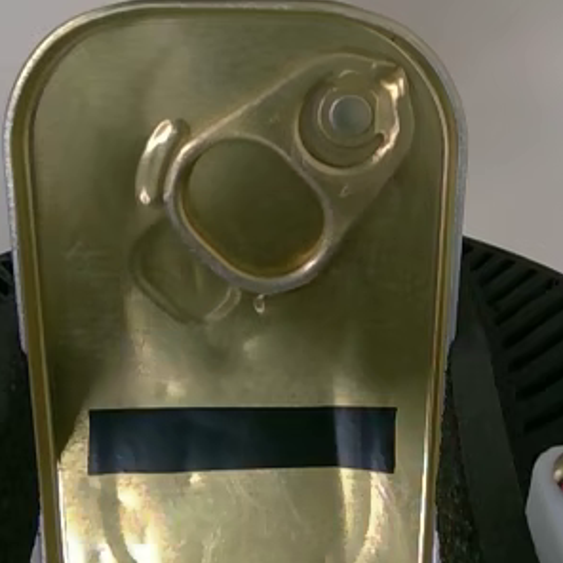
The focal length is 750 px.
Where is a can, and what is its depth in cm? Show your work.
Pixel: (236, 170)
Edges: (21, 332), (451, 332)
Size in pixels = 451 - 21 = 430 px
Real size ≈ 5.3 cm
Depth = focal length · real size / size in pixels = 750 · 5.3 / 430 = 9.2 cm
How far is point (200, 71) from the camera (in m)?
0.088
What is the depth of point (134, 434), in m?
0.094
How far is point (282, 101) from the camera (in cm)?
8.8
